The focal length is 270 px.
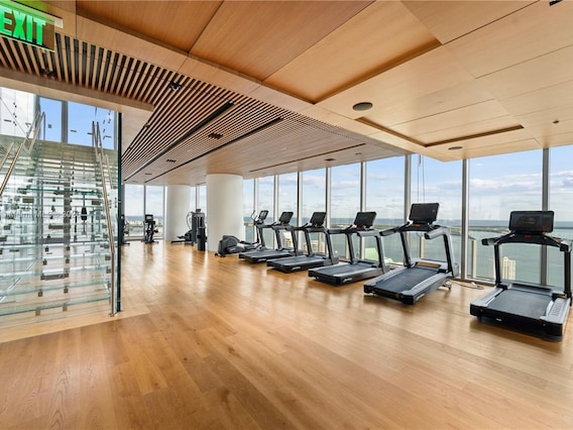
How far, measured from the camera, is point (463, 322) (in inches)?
147

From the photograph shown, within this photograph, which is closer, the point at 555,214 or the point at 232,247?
the point at 555,214

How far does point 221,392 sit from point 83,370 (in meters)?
1.32

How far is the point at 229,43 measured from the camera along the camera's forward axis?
2.51m

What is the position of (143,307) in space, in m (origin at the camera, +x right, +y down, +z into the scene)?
(-2.17, 1.40, 3.96)

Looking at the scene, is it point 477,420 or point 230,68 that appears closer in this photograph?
point 477,420

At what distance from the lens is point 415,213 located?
5776 mm

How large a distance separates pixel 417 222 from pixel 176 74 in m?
5.12

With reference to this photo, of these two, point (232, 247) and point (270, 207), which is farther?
point (270, 207)

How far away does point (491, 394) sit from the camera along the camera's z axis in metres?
2.22

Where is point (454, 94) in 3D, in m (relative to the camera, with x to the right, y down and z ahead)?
(2.05, -1.48, 3.38)

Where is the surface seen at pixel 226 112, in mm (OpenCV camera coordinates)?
(-996, -1683, 4348)

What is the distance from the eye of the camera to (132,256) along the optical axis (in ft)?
28.2

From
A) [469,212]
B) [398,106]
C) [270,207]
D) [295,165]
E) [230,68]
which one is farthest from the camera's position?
[270,207]

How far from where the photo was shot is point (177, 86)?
11.3 feet

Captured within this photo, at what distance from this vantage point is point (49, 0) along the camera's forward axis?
1914 millimetres

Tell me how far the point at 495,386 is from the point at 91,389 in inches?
131

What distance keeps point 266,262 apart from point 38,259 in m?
4.87

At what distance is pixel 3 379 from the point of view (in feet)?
7.10

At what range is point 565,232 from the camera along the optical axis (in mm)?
5324

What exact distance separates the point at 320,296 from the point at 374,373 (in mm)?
2318

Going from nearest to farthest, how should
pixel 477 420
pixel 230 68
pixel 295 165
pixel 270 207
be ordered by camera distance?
pixel 477 420 → pixel 230 68 → pixel 295 165 → pixel 270 207

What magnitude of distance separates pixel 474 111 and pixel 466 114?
4.8 inches
